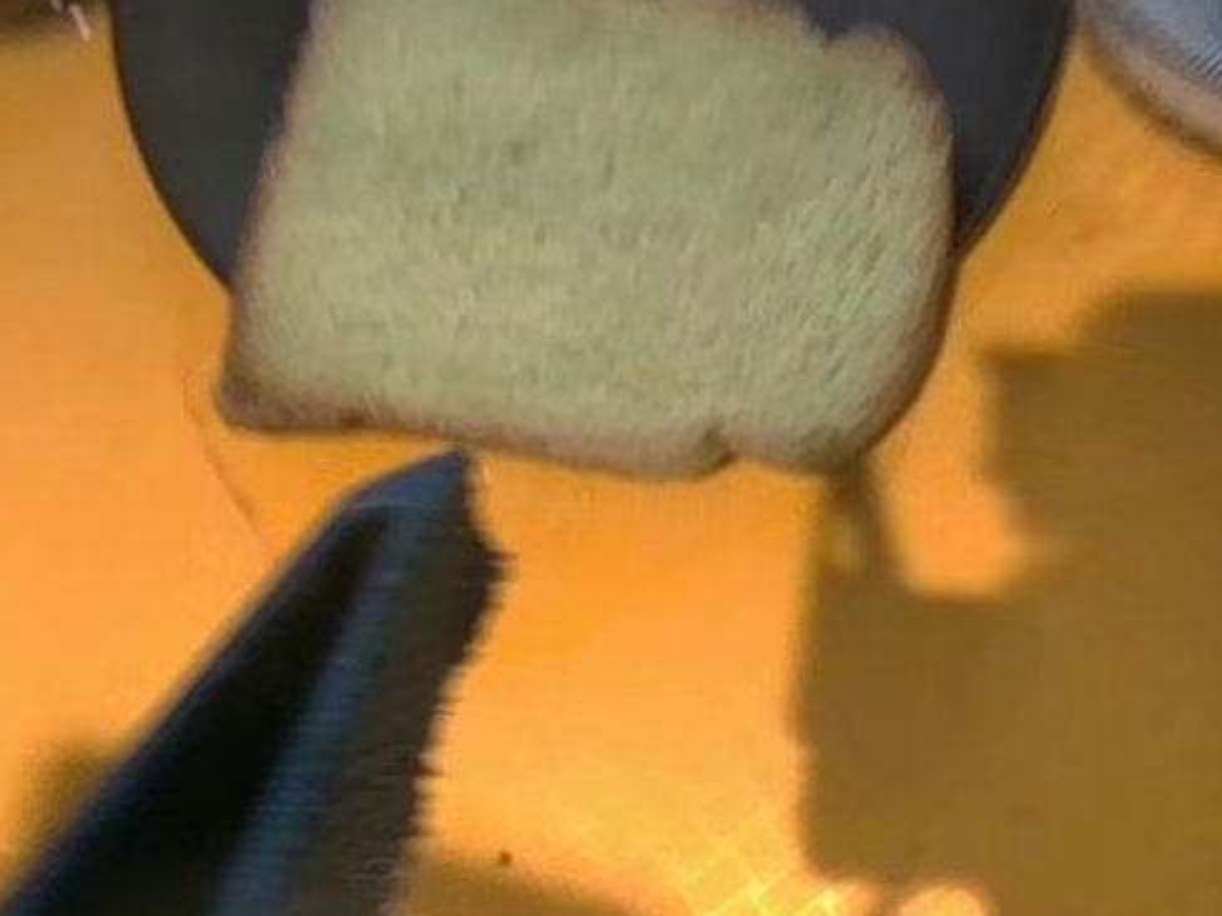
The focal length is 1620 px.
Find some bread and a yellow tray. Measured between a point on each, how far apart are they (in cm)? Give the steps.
Bread: at (605, 202), depth ~ 30.6 cm
Yellow tray: at (974, 754), depth ~ 31.8 cm
Gap in the image plane ~ 12.7 cm
Depth gap = 31.8 - 30.6 = 1.2 cm
Distance = sqrt(gap in the image plane**2 + depth gap**2) = sqrt(12.7**2 + 1.2**2) = 12.8 cm
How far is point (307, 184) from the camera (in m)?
0.310
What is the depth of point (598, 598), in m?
0.328
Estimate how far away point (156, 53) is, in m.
0.331
